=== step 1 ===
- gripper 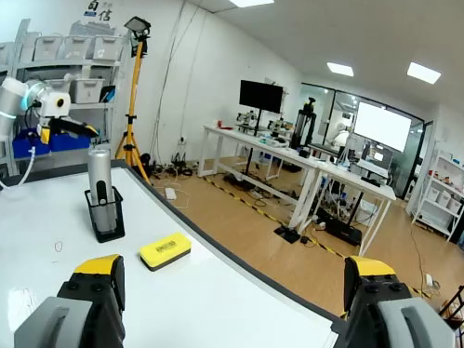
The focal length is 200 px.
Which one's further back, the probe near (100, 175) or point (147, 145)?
point (147, 145)

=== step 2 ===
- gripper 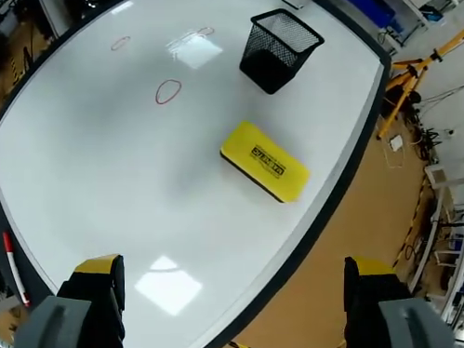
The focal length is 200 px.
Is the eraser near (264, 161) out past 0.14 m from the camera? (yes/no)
yes

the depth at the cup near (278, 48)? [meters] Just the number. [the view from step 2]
0.19

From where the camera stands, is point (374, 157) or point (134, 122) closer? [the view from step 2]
point (134, 122)

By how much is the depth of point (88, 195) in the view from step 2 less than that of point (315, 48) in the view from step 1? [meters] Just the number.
2.94

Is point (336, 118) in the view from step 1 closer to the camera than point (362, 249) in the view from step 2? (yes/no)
no

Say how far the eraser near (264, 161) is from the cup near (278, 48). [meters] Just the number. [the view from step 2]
0.14

